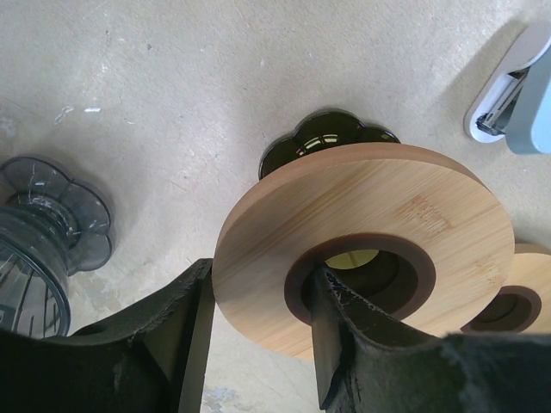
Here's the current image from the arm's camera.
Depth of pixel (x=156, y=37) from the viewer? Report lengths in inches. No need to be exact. It's roughly 7 inches from the lens.
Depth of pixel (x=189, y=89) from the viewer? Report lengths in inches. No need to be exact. It's roughly 8 inches from the lens.
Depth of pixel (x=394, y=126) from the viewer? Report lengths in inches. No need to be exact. It's roughly 8 inches from the lens.
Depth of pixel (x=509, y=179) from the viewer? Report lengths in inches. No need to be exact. It's roughly 9 inches from the lens.
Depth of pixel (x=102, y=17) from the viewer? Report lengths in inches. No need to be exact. It's roughly 7 inches from the lens.
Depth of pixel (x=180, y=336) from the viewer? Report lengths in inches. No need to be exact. It's roughly 4 inches from the lens.
